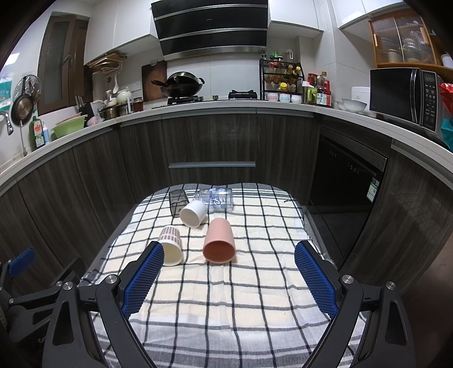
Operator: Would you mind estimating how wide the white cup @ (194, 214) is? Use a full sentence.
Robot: The white cup @ (194, 214) measures 8.6 cm across.
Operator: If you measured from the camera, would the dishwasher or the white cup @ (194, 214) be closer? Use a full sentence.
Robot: From the camera's viewpoint, the closer of the dishwasher and the white cup @ (194, 214) is the white cup.
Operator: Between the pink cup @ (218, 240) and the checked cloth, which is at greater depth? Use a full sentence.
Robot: Ranking the pink cup @ (218, 240) and the checked cloth by depth, the farther comes out as the pink cup.
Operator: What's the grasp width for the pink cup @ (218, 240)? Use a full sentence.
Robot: The real-world width of the pink cup @ (218, 240) is close to 6.5 cm.
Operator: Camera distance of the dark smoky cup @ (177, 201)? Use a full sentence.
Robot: The dark smoky cup @ (177, 201) has a depth from the camera of 53.6 cm.
